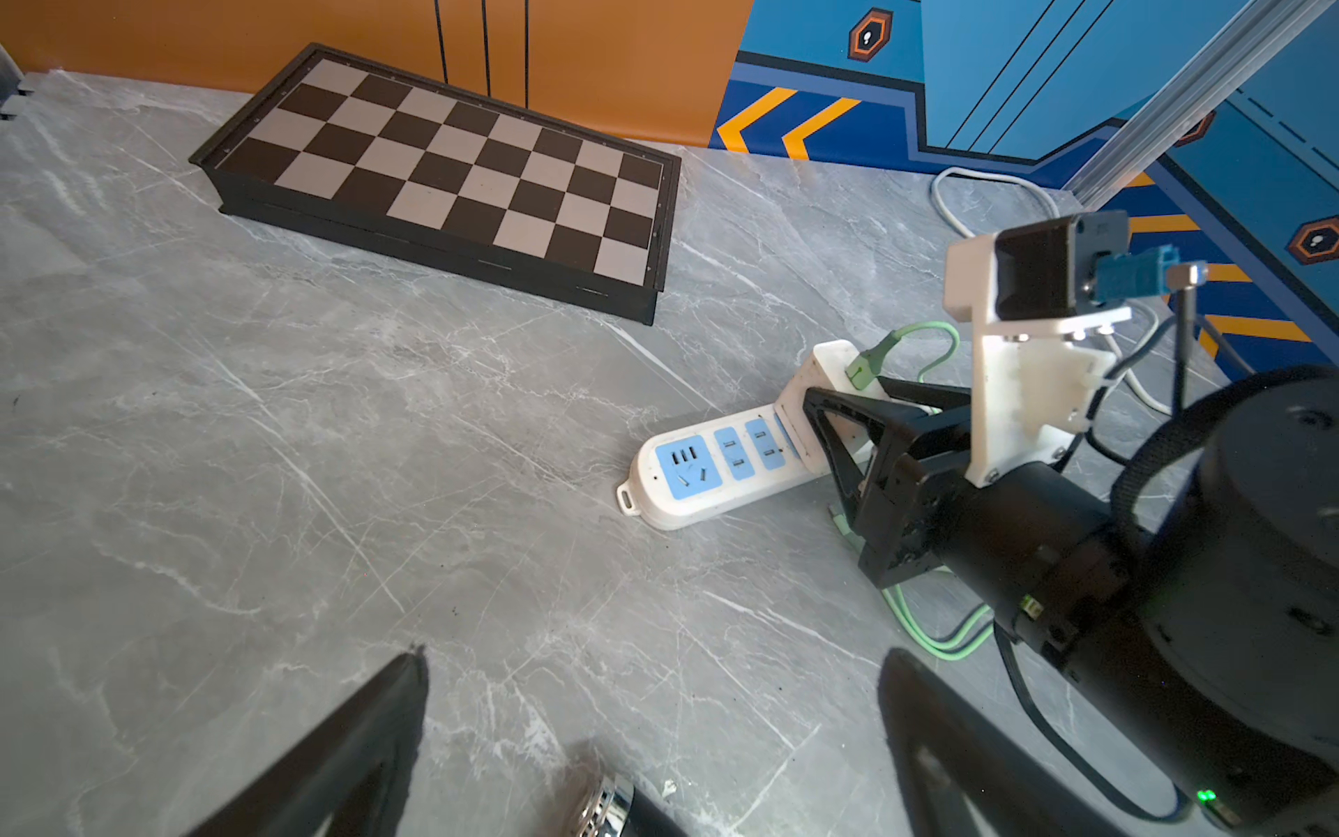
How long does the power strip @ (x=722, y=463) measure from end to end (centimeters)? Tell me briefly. In real life, the power strip @ (x=722, y=463) is about 11.8 cm long.
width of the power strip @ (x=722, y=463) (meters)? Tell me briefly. The real-world width of the power strip @ (x=722, y=463) is close to 0.053 m.
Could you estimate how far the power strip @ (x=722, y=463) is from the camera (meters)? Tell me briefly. The power strip @ (x=722, y=463) has a depth from the camera of 0.291 m.
